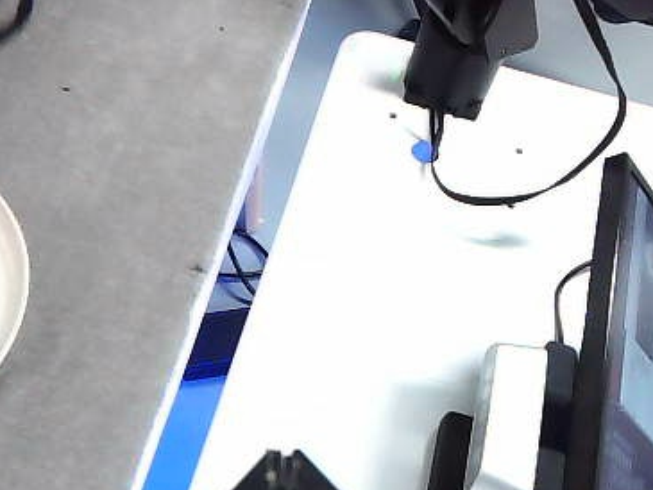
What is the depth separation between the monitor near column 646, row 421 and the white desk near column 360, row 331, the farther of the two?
11.6 cm

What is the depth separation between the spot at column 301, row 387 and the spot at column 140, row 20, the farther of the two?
12.6 cm

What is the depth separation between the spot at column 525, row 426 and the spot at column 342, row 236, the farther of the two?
17.6 cm

